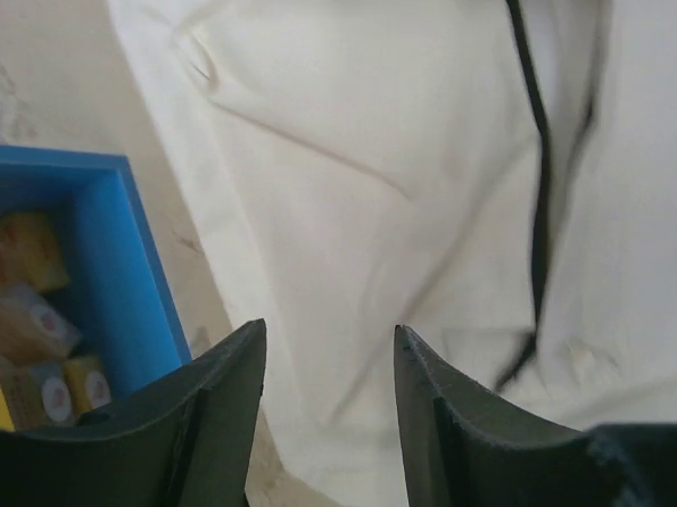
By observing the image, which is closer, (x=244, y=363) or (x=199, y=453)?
(x=199, y=453)

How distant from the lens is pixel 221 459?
95 millimetres

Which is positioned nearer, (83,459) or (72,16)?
(83,459)

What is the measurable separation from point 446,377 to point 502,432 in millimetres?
32

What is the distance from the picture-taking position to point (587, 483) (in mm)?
35

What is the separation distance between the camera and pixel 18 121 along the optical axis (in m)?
0.40

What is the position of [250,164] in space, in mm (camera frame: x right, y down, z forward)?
(-52, -53, 268)

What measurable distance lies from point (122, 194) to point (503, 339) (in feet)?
0.97

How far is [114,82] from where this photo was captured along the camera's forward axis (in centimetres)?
35.2

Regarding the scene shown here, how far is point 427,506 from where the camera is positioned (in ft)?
0.27

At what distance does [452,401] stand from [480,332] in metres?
0.15

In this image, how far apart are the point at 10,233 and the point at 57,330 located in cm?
8.7

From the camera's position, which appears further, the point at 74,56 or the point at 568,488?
the point at 74,56

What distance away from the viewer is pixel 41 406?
339mm

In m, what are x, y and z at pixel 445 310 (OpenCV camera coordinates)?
(0.057, 0.031, 0.234)

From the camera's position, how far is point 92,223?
1.202 ft

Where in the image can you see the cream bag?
(415, 176)

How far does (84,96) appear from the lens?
367 mm
